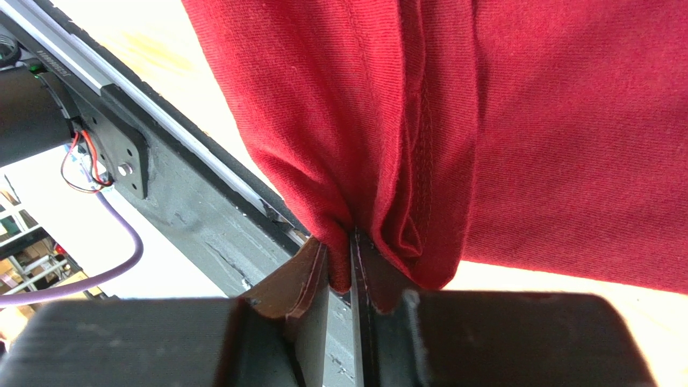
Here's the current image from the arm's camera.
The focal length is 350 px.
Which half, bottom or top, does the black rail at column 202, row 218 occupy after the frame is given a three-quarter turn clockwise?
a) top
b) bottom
b
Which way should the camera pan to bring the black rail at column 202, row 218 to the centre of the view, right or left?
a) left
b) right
a
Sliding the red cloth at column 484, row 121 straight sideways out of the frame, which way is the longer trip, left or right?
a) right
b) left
b
